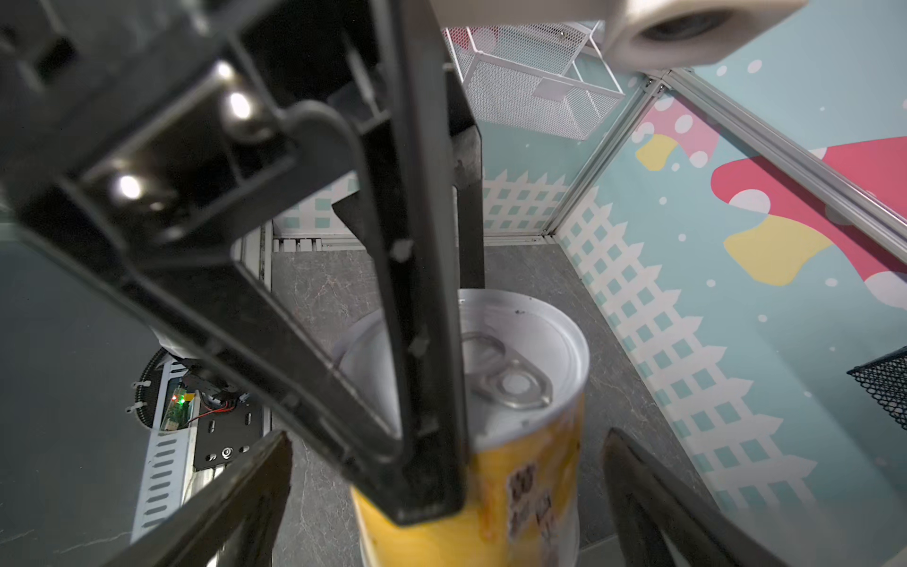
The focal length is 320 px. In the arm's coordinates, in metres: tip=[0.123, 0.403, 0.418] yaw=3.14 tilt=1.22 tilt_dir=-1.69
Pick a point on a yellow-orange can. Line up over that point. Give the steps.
Yellow-orange can: at (515, 526)
Going straight down, the gripper lands at: (442, 452)
Error right in the picture ≈ 0.010 m
Error up in the picture ≈ -0.018 m
Picture right, in the arm's axes = (cos(yaw), sin(yaw)) = (cos(3.14), sin(3.14)) = (-1.000, 0.002)
Picture up, in the arm's axes = (-sin(yaw), cos(yaw)) = (-0.002, -1.000)
Move = error right * picture right + error up * picture up = 0.010 * (-1.000, 0.002) + (-0.018) * (-0.002, -1.000) = (-0.010, 0.018) m
Target = tip + move = (0.123, 0.403) + (-0.010, 0.018) = (0.113, 0.421) m
Length of the move = sqrt((-0.010)^2 + 0.018^2) = 0.021 m
Lined up already (within 0.02 m)? 0.021 >= 0.02, so no
